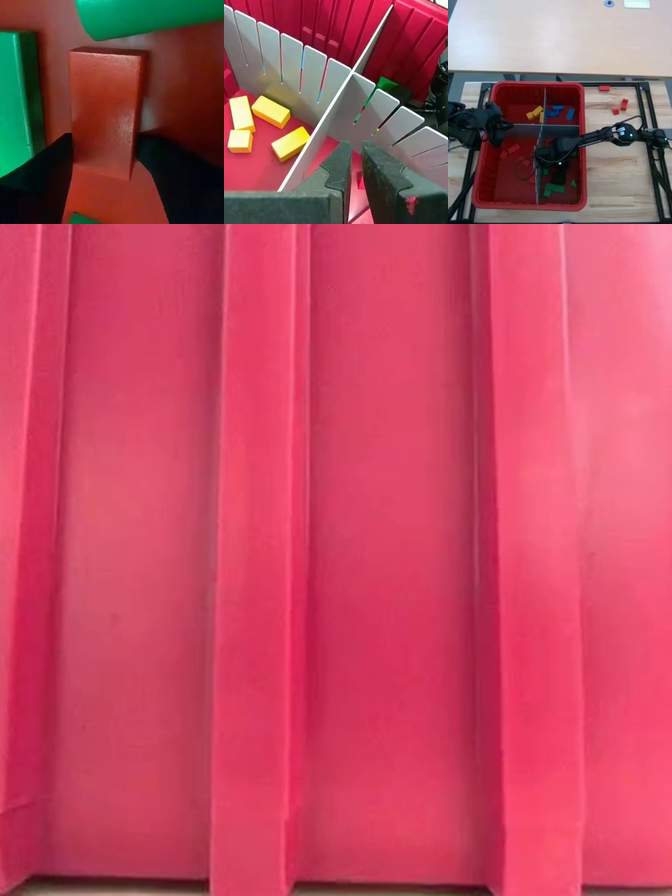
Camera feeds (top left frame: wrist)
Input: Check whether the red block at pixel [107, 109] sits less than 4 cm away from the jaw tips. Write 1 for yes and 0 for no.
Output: 1
